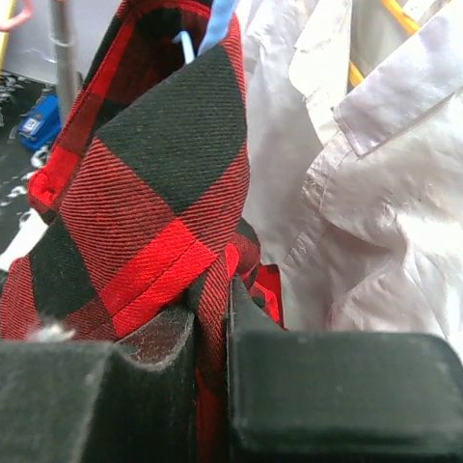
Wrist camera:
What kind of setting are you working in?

Among hanging clothes

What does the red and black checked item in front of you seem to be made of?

Woven fabric

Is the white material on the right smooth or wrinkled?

Wrinkled

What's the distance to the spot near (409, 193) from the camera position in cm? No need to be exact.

27

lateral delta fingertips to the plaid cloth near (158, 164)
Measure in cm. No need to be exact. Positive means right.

-1

